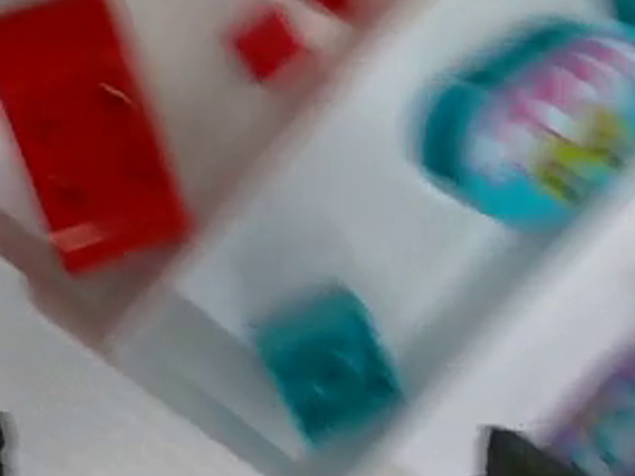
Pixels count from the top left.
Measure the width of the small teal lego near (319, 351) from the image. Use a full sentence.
A grasp on the small teal lego near (319, 351) requires a jaw opening of about 30 mm.
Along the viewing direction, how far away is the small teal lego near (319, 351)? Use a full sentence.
The distance from the camera to the small teal lego near (319, 351) is 258 mm.
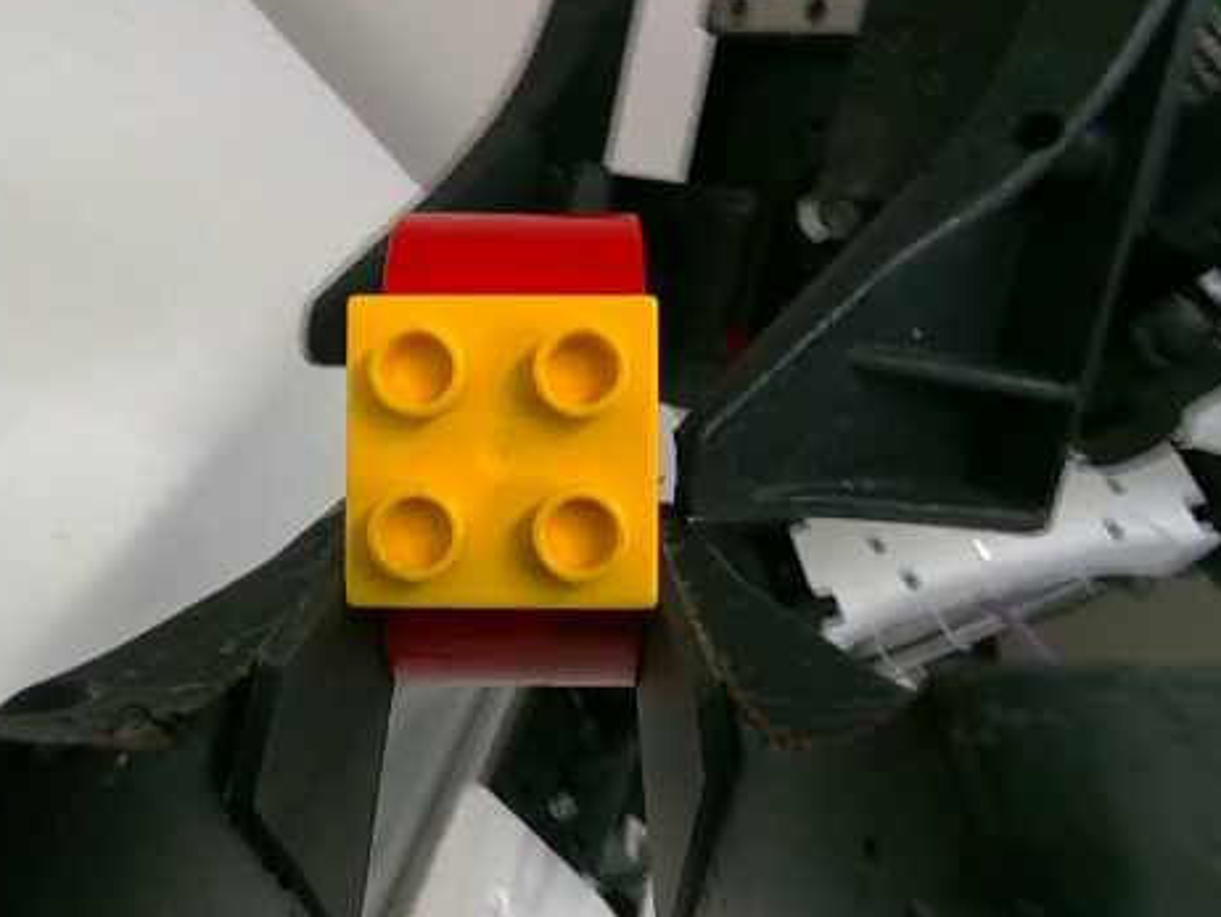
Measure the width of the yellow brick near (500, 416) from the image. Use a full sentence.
A grasp on the yellow brick near (500, 416) requires a jaw opening of about 32 mm.
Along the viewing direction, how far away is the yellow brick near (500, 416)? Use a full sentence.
The distance from the camera to the yellow brick near (500, 416) is 109 mm.
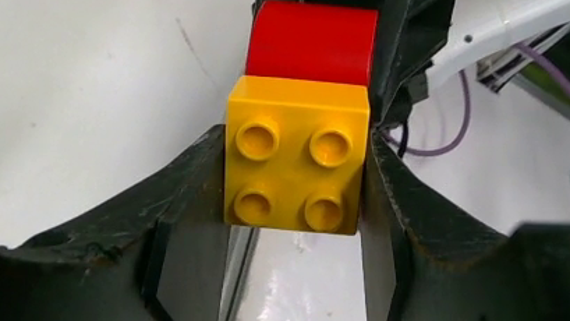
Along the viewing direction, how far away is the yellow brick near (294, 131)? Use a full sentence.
The distance from the camera to the yellow brick near (294, 131) is 121 mm.
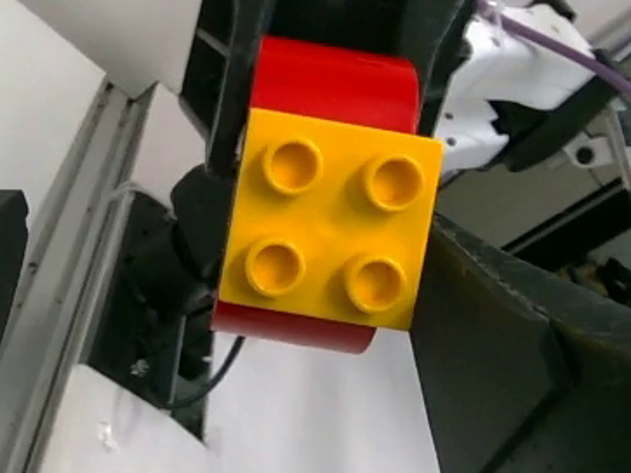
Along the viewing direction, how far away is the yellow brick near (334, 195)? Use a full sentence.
The distance from the camera to the yellow brick near (334, 195) is 107 mm.
